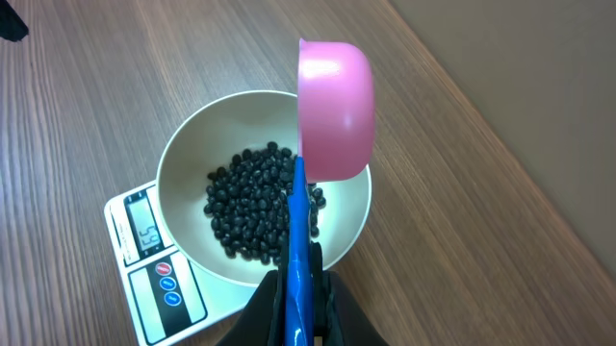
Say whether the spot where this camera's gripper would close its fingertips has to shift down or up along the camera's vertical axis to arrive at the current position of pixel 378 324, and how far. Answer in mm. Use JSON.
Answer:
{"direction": "down", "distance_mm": 114}

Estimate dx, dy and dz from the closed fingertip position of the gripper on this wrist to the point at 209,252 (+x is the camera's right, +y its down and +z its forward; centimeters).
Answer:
(-8.0, 3.3, 16.9)

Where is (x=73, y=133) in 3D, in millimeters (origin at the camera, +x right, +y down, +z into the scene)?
(-266, -45, 356)

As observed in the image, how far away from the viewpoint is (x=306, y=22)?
0.470 m

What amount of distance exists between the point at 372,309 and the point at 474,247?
0.138 meters

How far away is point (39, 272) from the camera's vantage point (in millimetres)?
293

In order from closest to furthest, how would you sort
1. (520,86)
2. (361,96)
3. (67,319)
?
(361,96) → (67,319) → (520,86)

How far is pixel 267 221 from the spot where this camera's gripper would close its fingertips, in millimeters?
192

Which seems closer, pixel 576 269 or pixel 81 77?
pixel 576 269

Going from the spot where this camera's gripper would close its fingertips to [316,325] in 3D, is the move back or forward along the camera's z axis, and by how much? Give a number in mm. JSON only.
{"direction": "back", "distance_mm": 17}

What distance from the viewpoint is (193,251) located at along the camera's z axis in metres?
0.240

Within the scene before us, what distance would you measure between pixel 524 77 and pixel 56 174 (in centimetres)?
54.0

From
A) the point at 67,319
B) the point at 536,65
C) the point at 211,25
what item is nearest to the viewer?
the point at 67,319

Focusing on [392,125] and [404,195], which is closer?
[404,195]

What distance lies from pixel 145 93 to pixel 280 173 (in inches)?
8.52

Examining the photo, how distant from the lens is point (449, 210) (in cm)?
36.3

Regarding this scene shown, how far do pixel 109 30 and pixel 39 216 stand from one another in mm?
265

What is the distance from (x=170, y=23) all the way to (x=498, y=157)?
483 mm

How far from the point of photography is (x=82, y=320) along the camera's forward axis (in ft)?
0.919

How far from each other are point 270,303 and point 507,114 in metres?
0.438

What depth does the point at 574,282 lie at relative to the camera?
34.2 centimetres

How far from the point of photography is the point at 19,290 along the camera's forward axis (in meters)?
0.286

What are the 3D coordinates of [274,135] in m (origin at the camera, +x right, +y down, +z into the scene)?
(-0.031, -0.038, 0.320)

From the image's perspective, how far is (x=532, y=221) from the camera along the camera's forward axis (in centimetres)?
36.8

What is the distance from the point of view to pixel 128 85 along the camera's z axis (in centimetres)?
39.1

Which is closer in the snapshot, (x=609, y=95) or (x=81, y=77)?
(x=609, y=95)

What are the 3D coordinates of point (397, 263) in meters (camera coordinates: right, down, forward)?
(0.098, 0.097, 0.331)
